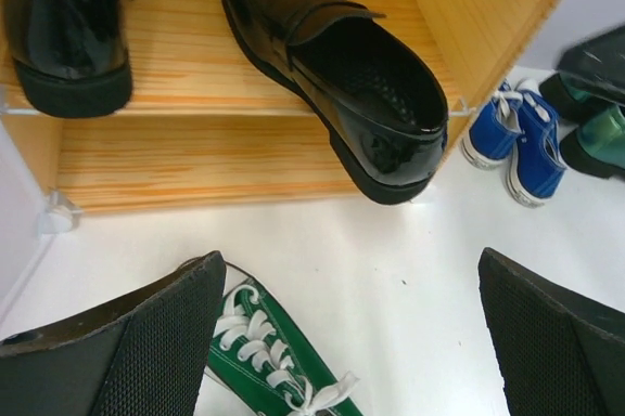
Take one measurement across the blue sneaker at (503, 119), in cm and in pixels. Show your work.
Real size ≈ 12.7 cm
Opposite edges: (472, 164), (521, 95)
Size in pixels = √((521 − 472)² + (164 − 95)²) = 85 px
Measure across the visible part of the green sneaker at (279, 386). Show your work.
Real size ≈ 7.1 cm
Opposite edges: (252, 411), (317, 353)
Size in pixels = √((317 − 252)² + (411 − 353)²) = 87 px
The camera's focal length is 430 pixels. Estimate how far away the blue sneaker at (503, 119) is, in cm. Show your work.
Distance = focal length × real size ÷ size in pixels = 430 × 12.7 ÷ 85 = 64.2 cm
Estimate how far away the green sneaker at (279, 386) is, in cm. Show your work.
Distance = focal length × real size ÷ size in pixels = 430 × 7.1 ÷ 87 = 35.1 cm
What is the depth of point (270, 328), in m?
0.36
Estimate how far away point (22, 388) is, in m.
0.06
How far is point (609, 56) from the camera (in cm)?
20.8
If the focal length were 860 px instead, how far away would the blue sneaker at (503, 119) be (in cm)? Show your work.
Distance = focal length × real size ÷ size in pixels = 860 × 12.7 ÷ 85 = 128.5 cm
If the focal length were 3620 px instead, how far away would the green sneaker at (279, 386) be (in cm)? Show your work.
Distance = focal length × real size ÷ size in pixels = 3620 × 7.1 ÷ 87 = 295.4 cm
